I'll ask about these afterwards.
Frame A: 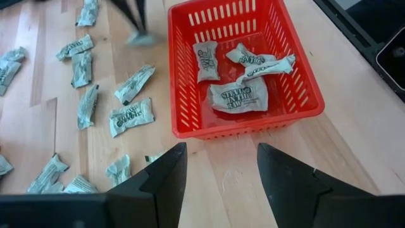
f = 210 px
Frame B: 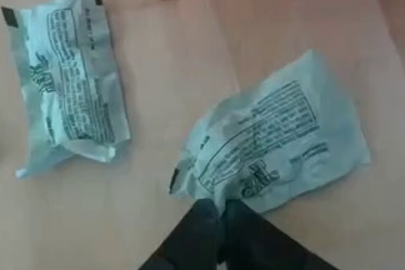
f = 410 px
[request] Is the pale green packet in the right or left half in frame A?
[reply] Left
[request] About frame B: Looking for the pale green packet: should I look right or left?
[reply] Right
